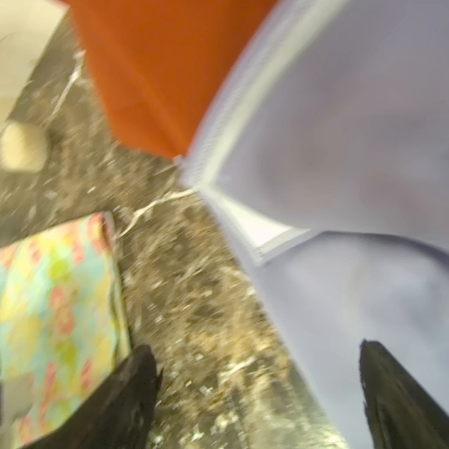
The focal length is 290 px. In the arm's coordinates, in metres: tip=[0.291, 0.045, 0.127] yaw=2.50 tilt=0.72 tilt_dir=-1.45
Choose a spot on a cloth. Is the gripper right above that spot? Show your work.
Cloth: pixel (55, 284)
Where the gripper would land: (352, 278)
Offset right in the picture ~ -0.402 m
Offset up in the picture ~ -0.057 m
Picture right, in the arm's axes = (cos(yaw), sin(yaw)) = (cos(2.50), sin(2.50)) = (-0.801, 0.598)
Picture up, in the arm's axes = (-sin(yaw), cos(yaw)) = (-0.598, -0.801)
Move = offset right * picture right + offset up * picture up = -0.402 * (-0.801, 0.598) + (-0.057) * (-0.598, -0.801) = (0.356, -0.195) m
Target = tip + move = (0.291, 0.045) + (0.356, -0.195) = (0.647, -0.150) m
Length of the move = sqrt(0.356**2 + (-0.195)**2) = 0.406 m
Lined up (within 0.02 m)? 0.406 >= 0.02, so no
